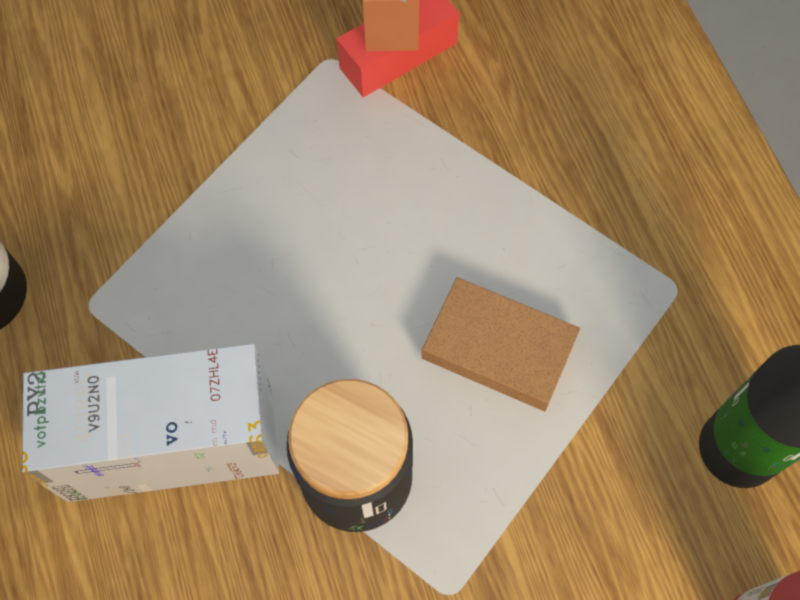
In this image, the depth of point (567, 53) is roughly 87.8 cm.
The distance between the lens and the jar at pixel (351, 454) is 61.9 cm.
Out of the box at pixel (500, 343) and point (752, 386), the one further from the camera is the box at pixel (500, 343).
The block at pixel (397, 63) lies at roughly 84.9 cm from the camera.
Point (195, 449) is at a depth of 64.5 cm.
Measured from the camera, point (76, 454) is 64.3 cm away.
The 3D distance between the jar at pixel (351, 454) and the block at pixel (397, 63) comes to 37.5 cm.
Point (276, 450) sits 73.4 cm from the camera.
